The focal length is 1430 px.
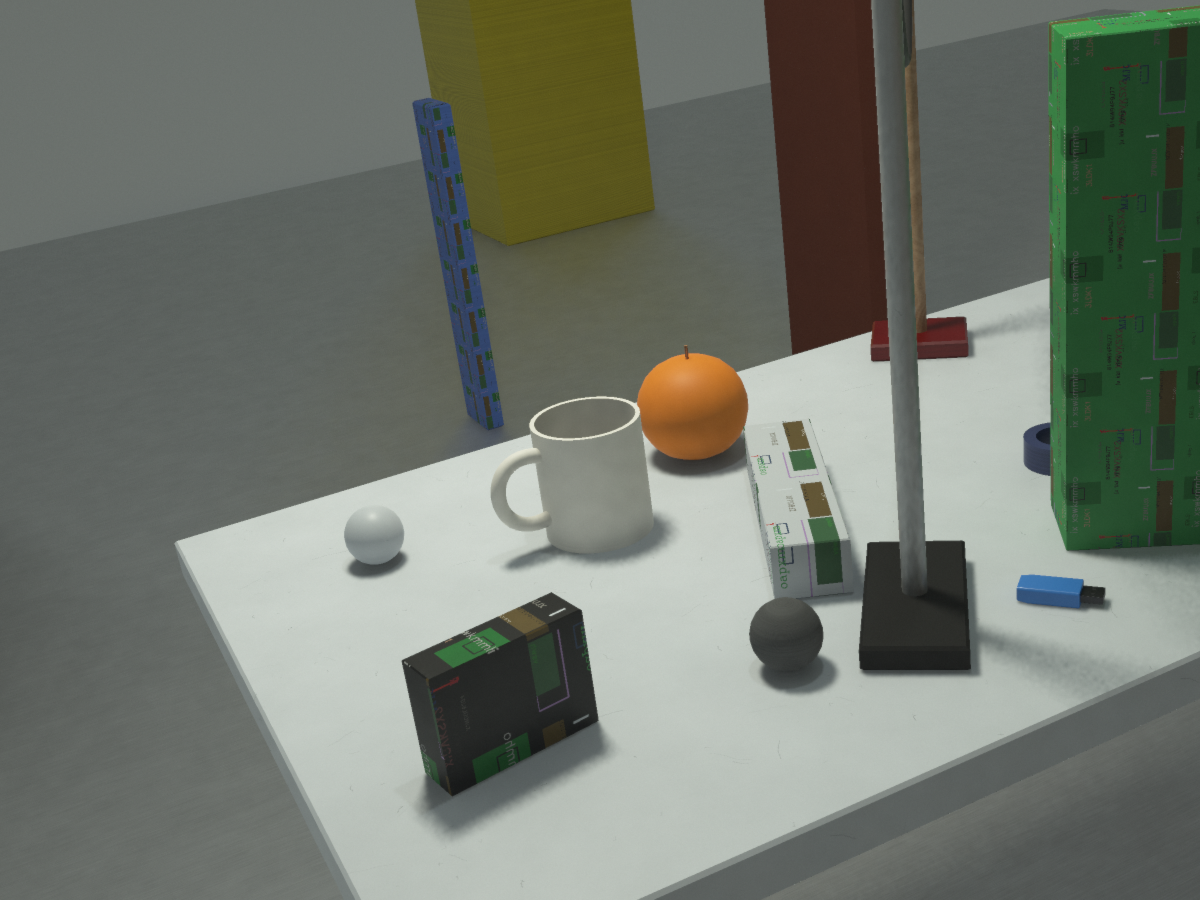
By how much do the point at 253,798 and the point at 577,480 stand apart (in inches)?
40.61

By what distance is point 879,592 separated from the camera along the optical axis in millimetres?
812

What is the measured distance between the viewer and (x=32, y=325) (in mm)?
3934

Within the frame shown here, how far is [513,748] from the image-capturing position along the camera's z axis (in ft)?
2.38

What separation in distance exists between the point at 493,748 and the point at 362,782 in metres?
0.07

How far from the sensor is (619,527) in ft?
3.05

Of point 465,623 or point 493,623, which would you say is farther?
point 465,623

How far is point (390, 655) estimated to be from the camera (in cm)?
84.7

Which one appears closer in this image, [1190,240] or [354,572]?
[1190,240]

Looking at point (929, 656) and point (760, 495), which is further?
point (760, 495)

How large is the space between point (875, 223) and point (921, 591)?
5.074 ft

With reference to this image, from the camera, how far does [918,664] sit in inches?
29.85

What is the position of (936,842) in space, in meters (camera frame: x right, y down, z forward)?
(0.360, 0.420, 1.532)

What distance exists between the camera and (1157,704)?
2.427ft

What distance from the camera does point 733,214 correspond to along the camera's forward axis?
406.1 centimetres

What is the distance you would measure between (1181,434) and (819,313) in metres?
1.66

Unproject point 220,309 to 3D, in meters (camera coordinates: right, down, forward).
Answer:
(-1.017, -0.376, 3.838)
